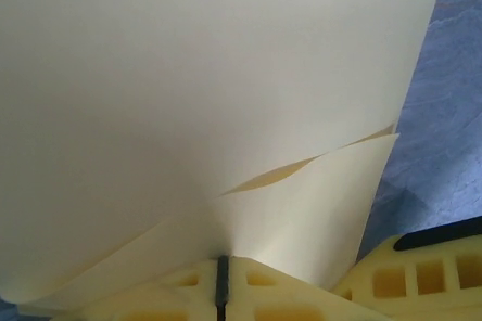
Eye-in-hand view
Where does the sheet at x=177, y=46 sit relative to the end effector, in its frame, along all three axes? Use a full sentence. The hand-frame displacement from the fingertips to the sheet at x=177, y=46 is 0.7cm to the left, 5.4cm up and 0.6cm back.
